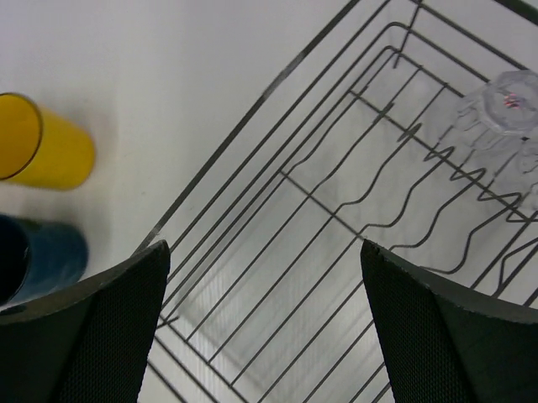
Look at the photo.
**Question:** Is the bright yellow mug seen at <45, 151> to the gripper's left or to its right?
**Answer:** left

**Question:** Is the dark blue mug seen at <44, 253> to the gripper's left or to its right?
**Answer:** left

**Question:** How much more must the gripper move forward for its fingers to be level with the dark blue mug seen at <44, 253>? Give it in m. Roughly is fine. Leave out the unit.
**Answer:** 0.08

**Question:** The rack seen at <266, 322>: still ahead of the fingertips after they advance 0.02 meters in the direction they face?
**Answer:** Yes.

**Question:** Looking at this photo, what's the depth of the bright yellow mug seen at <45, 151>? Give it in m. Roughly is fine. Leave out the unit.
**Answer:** 0.31

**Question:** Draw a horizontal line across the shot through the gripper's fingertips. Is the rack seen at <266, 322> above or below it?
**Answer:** Below.

